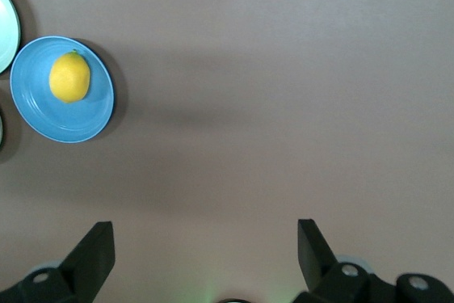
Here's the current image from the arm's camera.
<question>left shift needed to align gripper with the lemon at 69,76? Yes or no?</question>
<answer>yes</answer>
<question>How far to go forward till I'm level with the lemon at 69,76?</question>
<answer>around 36.5 cm</answer>
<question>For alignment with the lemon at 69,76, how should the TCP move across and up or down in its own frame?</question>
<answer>left by 24.8 cm / up by 7.5 cm</answer>
